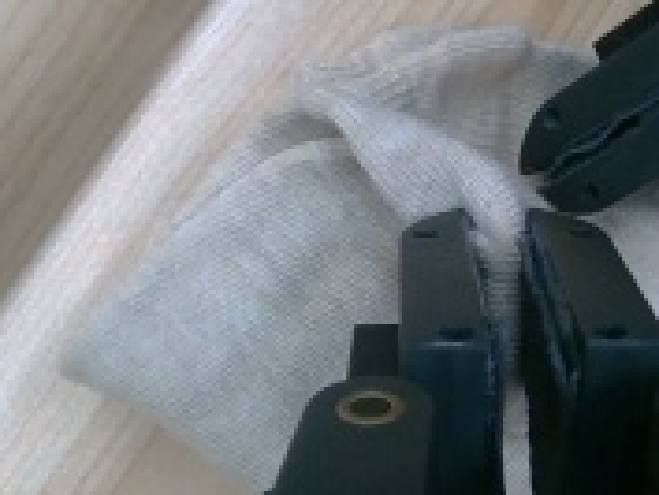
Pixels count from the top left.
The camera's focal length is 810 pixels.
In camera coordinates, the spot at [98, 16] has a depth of 14.7 centimeters.
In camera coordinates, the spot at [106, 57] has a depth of 14.6 centimeters.
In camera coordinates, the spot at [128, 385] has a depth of 12.0 centimeters.
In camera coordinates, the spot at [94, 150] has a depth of 14.5 centimeters.
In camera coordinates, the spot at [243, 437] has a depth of 11.6 centimeters.
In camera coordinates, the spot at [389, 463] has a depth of 6.0 centimeters.
